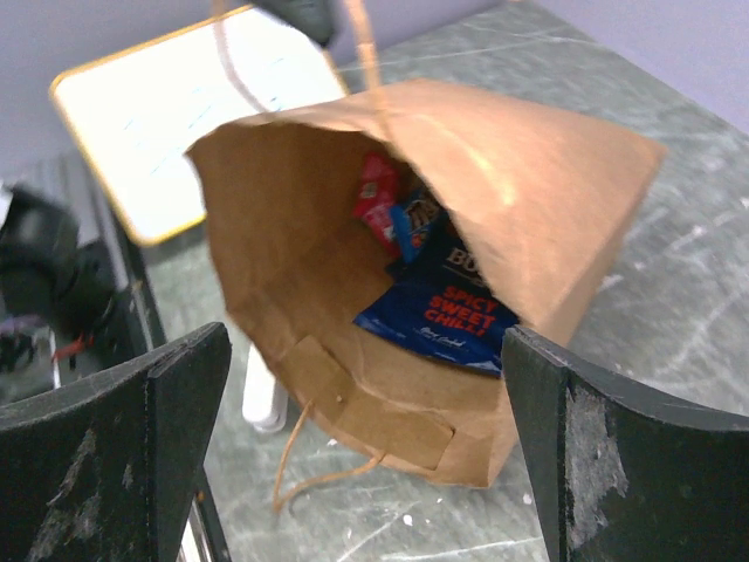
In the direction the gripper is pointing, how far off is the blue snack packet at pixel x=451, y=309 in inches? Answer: 6.4
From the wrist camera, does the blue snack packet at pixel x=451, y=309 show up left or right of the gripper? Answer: right
